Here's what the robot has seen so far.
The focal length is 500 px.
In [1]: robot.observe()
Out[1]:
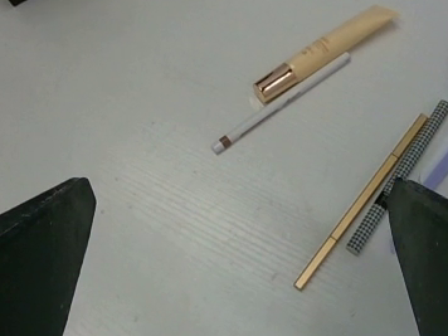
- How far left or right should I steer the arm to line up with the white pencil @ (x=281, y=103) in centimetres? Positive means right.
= 3.1
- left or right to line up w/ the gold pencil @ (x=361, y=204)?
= right
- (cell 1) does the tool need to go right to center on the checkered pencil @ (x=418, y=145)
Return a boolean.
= true
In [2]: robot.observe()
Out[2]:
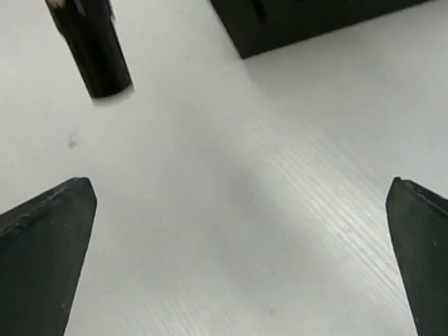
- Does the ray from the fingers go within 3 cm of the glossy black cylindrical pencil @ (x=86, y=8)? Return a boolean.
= false
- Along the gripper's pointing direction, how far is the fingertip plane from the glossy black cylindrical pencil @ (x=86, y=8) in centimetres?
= 4.4
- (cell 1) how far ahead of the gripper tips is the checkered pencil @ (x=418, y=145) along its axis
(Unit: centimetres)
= 13.2
